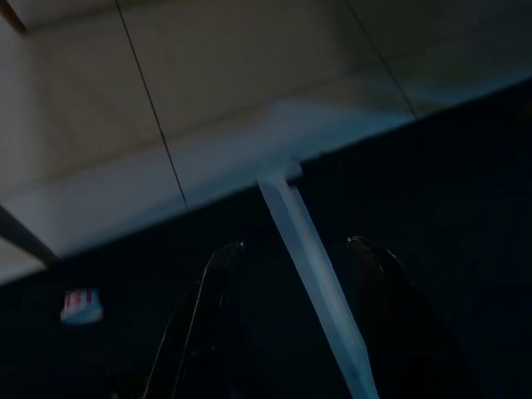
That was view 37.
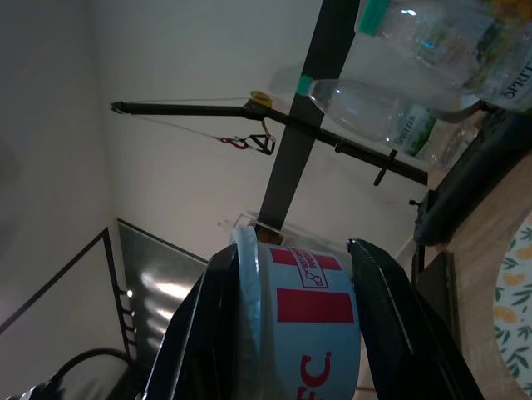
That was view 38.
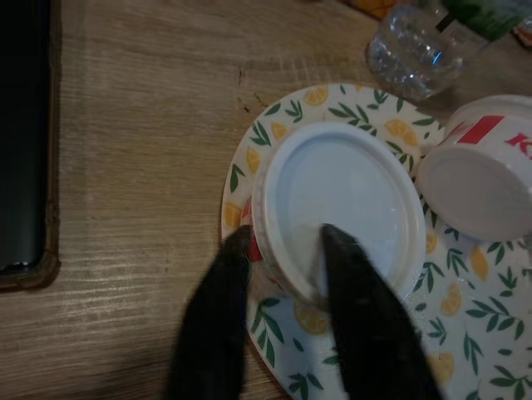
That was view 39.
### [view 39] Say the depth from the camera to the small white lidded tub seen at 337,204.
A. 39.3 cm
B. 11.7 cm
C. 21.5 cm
B.

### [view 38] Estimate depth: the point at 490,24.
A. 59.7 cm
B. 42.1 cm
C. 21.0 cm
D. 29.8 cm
C.

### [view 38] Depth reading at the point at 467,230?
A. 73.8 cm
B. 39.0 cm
B.

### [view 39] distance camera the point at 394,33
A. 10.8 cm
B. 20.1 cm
B.

